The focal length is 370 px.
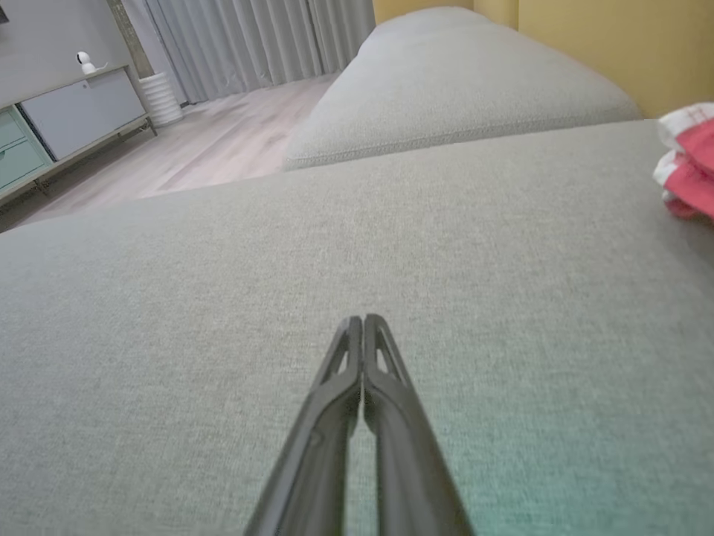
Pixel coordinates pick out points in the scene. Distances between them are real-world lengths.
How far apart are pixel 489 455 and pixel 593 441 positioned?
37 millimetres

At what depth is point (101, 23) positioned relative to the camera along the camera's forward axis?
2.743 meters

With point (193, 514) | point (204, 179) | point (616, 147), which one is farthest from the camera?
point (204, 179)

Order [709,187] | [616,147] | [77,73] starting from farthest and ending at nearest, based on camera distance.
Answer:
[77,73], [616,147], [709,187]

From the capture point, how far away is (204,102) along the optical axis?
3639mm

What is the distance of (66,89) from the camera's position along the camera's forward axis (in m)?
2.087

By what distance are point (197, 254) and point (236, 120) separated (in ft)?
8.658

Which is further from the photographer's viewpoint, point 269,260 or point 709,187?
point 269,260

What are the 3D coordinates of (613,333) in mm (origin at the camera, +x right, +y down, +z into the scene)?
(111, 28, 154)

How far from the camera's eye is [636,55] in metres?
0.552

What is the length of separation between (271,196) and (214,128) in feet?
8.338

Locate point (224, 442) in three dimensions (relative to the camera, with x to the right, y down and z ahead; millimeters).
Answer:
(-57, 75, 152)

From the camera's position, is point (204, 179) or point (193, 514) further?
point (204, 179)

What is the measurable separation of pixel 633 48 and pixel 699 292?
0.588 metres

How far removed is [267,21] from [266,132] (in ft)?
5.667

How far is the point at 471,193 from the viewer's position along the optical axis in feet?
0.879

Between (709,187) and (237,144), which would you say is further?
(237,144)

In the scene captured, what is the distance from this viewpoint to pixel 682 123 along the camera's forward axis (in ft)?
0.589

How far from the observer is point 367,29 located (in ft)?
10.428

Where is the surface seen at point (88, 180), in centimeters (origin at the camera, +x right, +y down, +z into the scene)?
(-157.5, -51.1, 217.0)

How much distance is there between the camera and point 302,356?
177 mm

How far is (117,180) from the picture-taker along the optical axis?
203.4 centimetres

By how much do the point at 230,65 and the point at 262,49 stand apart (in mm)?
338
